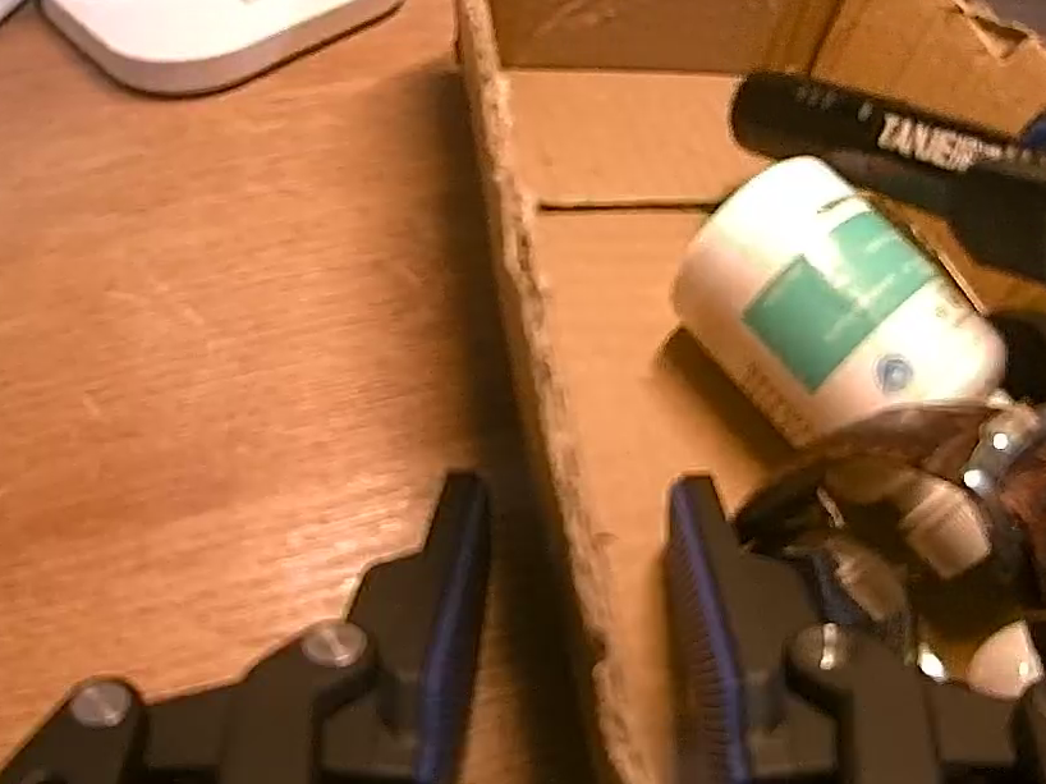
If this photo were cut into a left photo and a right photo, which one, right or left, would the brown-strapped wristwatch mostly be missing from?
left

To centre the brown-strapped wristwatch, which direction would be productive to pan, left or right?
right

